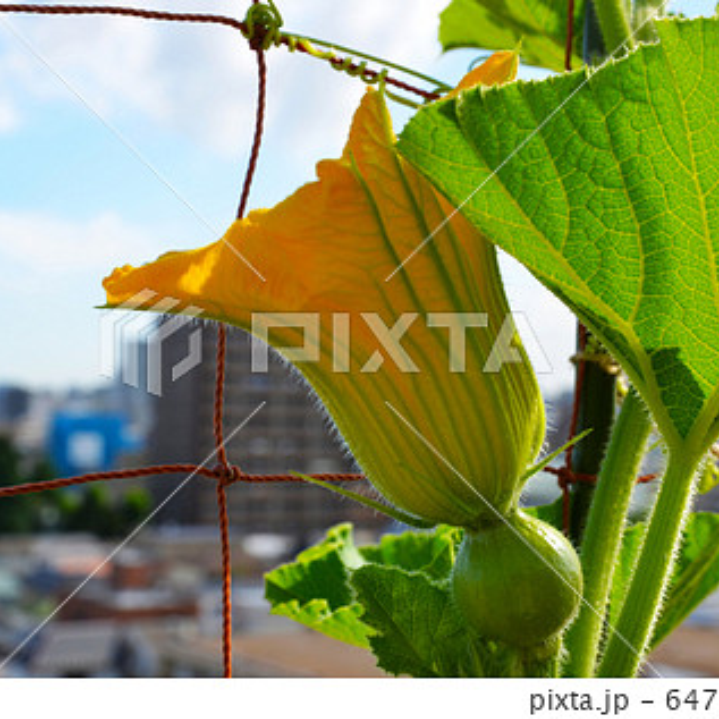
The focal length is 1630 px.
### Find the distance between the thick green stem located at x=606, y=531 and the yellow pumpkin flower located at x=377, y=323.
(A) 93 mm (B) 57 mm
A

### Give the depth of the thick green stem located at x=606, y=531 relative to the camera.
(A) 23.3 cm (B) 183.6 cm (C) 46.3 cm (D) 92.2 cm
C

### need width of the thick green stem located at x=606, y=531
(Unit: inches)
0.4 in.

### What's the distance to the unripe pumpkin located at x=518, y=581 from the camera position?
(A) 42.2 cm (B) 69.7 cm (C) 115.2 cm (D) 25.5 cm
A

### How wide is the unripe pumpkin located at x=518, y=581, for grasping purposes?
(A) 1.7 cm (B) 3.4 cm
B

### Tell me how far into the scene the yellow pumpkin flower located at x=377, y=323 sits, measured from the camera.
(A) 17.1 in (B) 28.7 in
A

